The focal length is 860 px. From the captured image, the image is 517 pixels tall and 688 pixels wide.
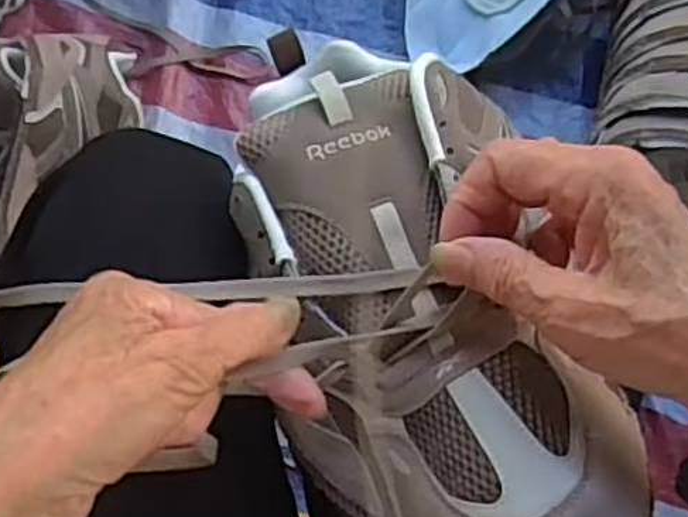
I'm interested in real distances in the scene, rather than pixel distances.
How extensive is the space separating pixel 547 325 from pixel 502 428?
5.9 centimetres

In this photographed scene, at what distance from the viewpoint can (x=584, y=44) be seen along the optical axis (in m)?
0.885

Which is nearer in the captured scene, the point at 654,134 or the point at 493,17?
the point at 654,134

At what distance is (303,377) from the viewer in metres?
0.326

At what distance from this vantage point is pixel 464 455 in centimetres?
33.1

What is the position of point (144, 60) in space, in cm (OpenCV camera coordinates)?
(-20.3, -20.3, 87.6)

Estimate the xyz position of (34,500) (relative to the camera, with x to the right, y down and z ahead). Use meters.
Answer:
(-0.087, 0.068, 0.244)

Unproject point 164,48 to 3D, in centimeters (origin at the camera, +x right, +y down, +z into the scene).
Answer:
(-18.4, -21.6, 88.2)

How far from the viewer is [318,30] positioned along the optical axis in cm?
90.1

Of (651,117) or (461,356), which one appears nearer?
(461,356)

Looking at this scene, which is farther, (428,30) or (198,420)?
(428,30)

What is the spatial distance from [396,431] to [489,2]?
61.4 cm

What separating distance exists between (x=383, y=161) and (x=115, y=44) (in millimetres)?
501

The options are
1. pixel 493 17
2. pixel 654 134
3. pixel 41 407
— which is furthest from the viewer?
pixel 493 17

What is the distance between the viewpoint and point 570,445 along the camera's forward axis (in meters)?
0.326

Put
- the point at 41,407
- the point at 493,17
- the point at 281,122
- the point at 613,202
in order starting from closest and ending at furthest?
the point at 41,407
the point at 613,202
the point at 281,122
the point at 493,17

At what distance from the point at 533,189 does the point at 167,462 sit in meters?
0.171

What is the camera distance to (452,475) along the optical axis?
1.093 feet

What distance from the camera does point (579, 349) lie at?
28.2 cm

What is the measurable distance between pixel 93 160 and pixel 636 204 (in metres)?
0.243

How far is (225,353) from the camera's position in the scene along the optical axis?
0.287m

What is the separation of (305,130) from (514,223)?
0.096 m

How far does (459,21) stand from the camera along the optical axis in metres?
0.865
